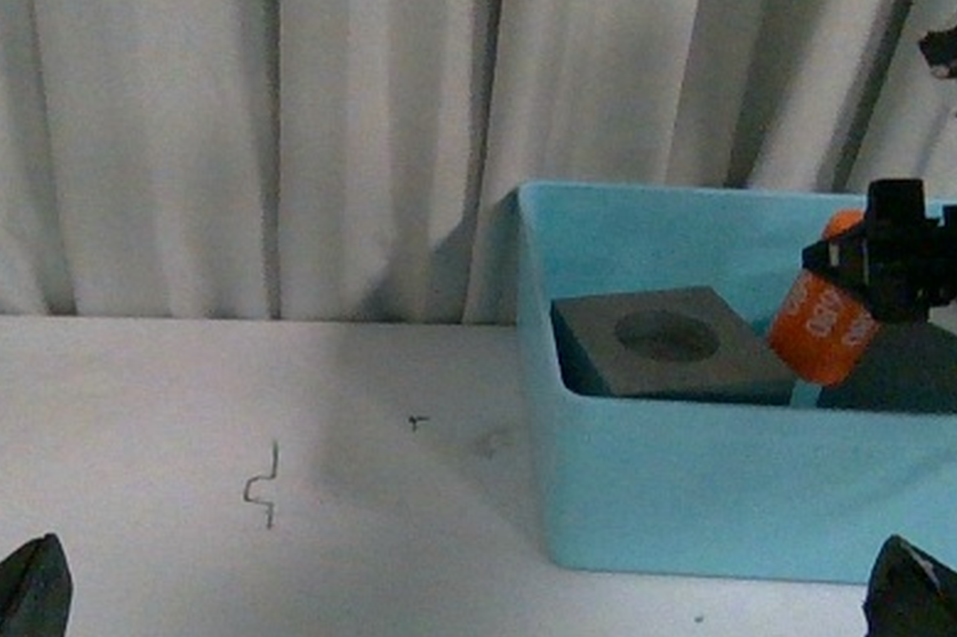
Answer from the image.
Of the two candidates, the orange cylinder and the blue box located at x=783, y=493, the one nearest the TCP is the blue box.
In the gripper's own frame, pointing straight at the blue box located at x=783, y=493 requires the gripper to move down.
